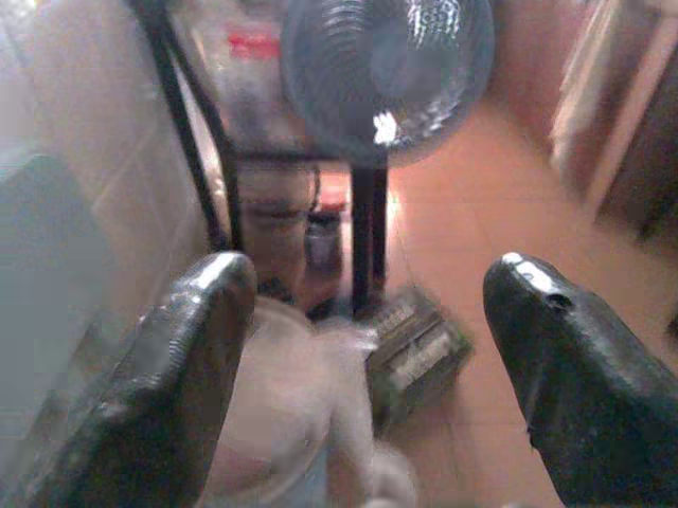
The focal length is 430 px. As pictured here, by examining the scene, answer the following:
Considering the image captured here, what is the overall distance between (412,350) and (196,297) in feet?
2.582

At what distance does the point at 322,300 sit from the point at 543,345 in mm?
969

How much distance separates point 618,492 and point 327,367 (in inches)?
16.79

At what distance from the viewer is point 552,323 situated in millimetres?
73

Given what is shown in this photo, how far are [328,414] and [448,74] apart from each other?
1.338 ft

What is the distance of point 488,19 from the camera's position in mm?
485

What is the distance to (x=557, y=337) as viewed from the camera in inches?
2.81

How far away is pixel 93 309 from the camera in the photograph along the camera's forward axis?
0.525 m

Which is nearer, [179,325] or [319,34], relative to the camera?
[179,325]

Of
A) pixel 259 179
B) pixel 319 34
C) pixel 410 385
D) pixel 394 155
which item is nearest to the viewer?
pixel 319 34

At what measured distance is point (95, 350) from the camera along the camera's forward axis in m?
0.529

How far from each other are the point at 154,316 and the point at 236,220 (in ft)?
3.239

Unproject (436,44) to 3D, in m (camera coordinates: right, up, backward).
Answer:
(0.106, 0.237, -0.487)

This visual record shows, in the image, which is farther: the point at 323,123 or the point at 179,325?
the point at 323,123

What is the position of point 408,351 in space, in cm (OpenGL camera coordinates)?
(12.3, -18.8, -82.2)

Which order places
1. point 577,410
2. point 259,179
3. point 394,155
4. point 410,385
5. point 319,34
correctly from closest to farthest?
point 577,410 < point 319,34 < point 394,155 < point 410,385 < point 259,179

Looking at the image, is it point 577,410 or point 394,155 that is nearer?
point 577,410

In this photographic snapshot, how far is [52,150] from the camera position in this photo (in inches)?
19.83

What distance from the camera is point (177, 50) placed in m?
0.767

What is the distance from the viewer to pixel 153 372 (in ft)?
0.196

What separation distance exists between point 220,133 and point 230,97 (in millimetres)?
91

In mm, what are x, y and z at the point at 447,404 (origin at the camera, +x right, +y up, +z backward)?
(216, -315, -894)

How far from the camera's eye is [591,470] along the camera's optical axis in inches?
2.54
